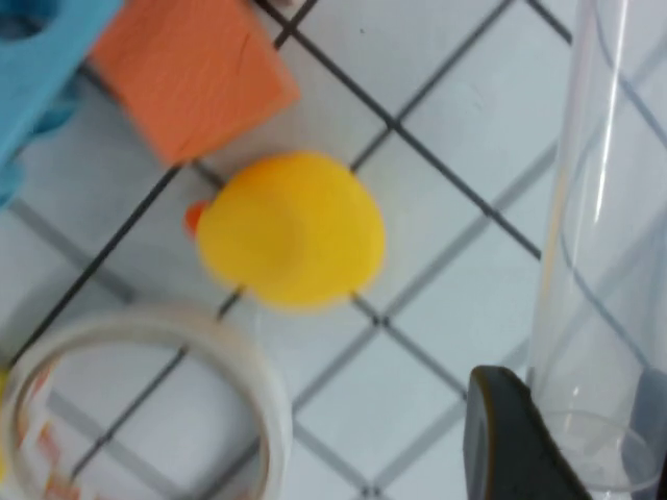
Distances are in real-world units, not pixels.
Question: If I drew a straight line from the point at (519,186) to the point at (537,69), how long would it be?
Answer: 3.4 centimetres.

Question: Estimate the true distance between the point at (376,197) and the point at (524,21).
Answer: 6.6 centimetres.

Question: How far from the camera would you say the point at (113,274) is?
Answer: 20.8 centimetres.

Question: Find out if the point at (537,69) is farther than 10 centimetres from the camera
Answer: Yes.

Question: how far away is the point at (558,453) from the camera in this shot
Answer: 8.3 centimetres.

